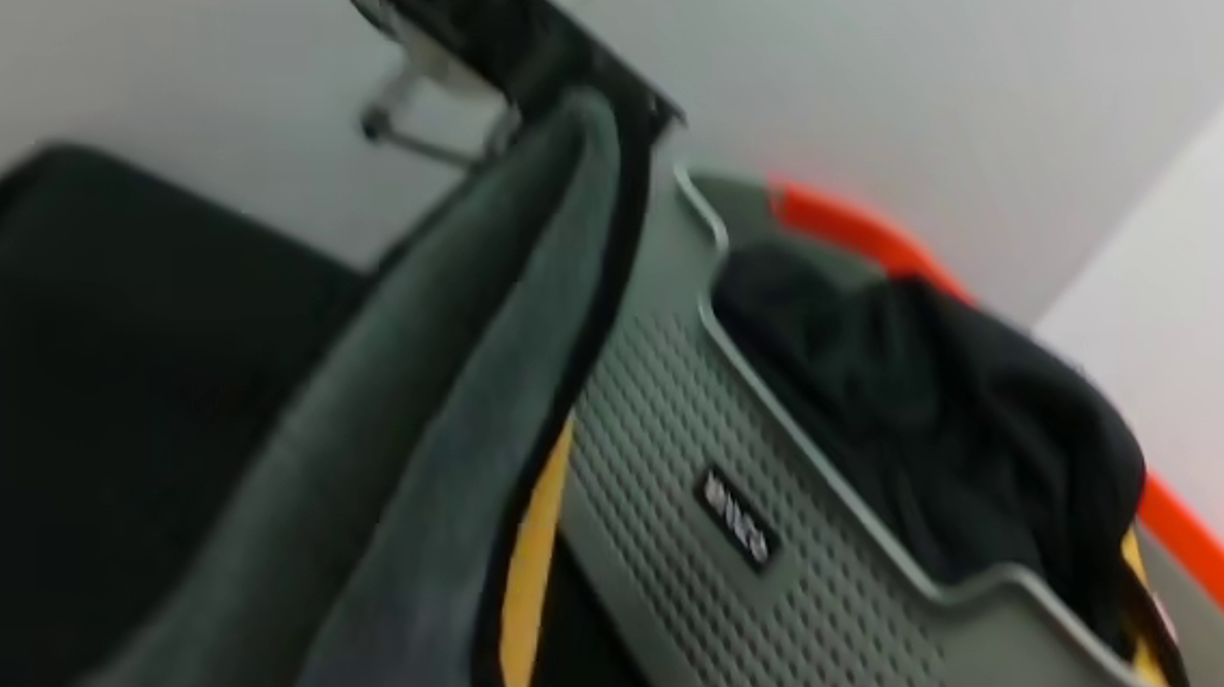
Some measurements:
distance camera to the dark cloth at [979, 442]: 596 mm
the dark cloth at [979, 442] maximum length: 226 mm
